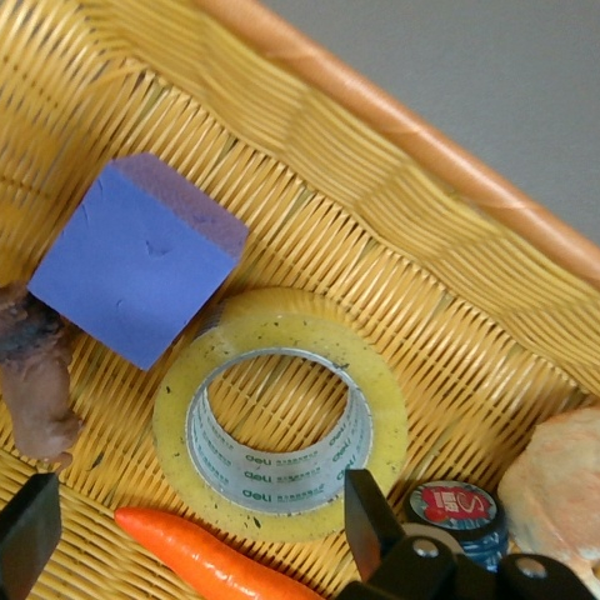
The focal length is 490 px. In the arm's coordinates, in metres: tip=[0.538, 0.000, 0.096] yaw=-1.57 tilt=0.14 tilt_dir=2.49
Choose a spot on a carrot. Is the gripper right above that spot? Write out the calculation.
Carrot: pixel (208, 555)
Going straight down, the gripper lands at: (227, 379)
Gap right in the image ≈ -0.011 m
Gap up in the image ≈ -0.097 m
Image right, in the arm's axes = (cos(yaw), sin(yaw)) = (cos(-1.57), sin(-1.57)) = (0.001, -1.000)
Image up, in the arm's axes = (-sin(yaw), cos(yaw)) = (1.000, 0.001)
Move = gap right × image right + gap up × image up = -0.011 × (0.001, -1.000) + (-0.097) × (1.000, 0.001) = (-0.097, 0.011) m
Target = tip + move = (0.538, 0.000) + (-0.097, 0.011) = (0.441, 0.011) m
Distance to move = √((-0.097)² + 0.011²) = 0.098 m
Lined up (within 0.02 m)? 0.098 ≥ 0.02, so no
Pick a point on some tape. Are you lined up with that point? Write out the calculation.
Tape: pixel (280, 426)
Going straight down, the gripper lands at: (227, 379)
Gap right in the image ≈ 0.028 m
Gap up in the image ≈ -0.026 m
Image right, in the arm's axes = (cos(yaw), sin(yaw)) = (cos(-1.57), sin(-1.57)) = (0.001, -1.000)
Image up, in the arm's axes = (-sin(yaw), cos(yaw)) = (1.000, 0.001)
Move = gap right × image right + gap up × image up = 0.028 × (0.001, -1.000) + (-0.026) × (1.000, 0.001) = (-0.026, -0.028) m
Target = tip + move = (0.538, 0.000) + (-0.026, -0.028) = (0.512, -0.028) m
Distance to move = √((-0.026)² + (-0.028)²) = 0.038 m
Lined up (within 0.02 m)? 0.038 ≥ 0.02, so no
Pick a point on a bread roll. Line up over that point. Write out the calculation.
Bread roll: pixel (583, 480)
Going straight down, the gripper lands at: (227, 379)
Gap right in the image ≈ 0.155 m
Gap up in the image ≈ -0.027 m
Image right, in the arm's axes = (cos(yaw), sin(yaw)) = (cos(-1.57), sin(-1.57)) = (0.001, -1.000)
Image up, in the arm's axes = (-sin(yaw), cos(yaw)) = (1.000, 0.001)
Move = gap right × image right + gap up × image up = 0.155 × (0.001, -1.000) + (-0.027) × (1.000, 0.001) = (-0.027, -0.155) m
Target = tip + move = (0.538, 0.000) + (-0.027, -0.155) = (0.511, -0.155) m
Distance to move = √((-0.027)² + (-0.155)²) = 0.157 m
Lined up to begin with (within 0.02 m)? 0.157 ≥ 0.02, so no
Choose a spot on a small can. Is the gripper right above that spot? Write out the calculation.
Small can: pixel (454, 510)
Going straight down, the gripper lands at: (227, 379)
Gap right in the image ≈ 0.111 m
Gap up in the image ≈ -0.057 m
Image right, in the arm's axes = (cos(yaw), sin(yaw)) = (cos(-1.57), sin(-1.57)) = (0.001, -1.000)
Image up, in the arm's axes = (-sin(yaw), cos(yaw)) = (1.000, 0.001)
Move = gap right × image right + gap up × image up = 0.111 × (0.001, -1.000) + (-0.057) × (1.000, 0.001) = (-0.057, -0.111) m
Target = tip + move = (0.538, 0.000) + (-0.057, -0.111) = (0.481, -0.111) m
Distance to move = √((-0.057)² + (-0.111)²) = 0.125 m
Lined up (within 0.02 m)? 0.125 ≥ 0.02, so no
